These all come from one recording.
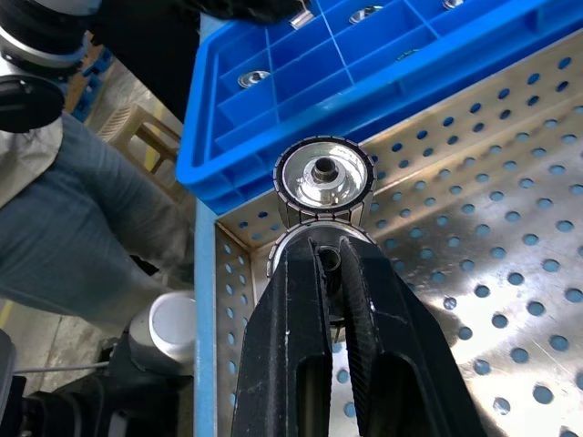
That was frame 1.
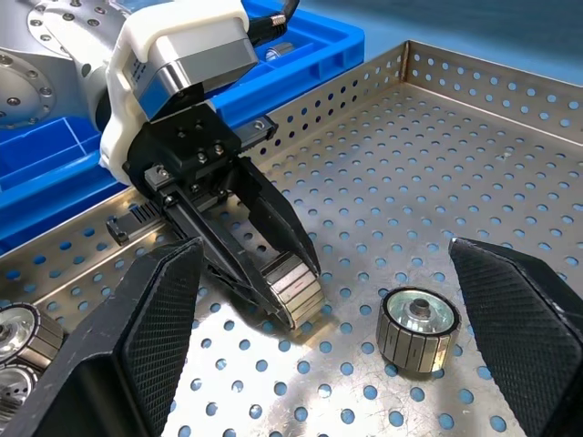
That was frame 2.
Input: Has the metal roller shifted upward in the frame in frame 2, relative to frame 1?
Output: No
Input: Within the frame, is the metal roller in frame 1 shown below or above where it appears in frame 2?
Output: Above
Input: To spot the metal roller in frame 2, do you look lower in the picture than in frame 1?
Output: Yes
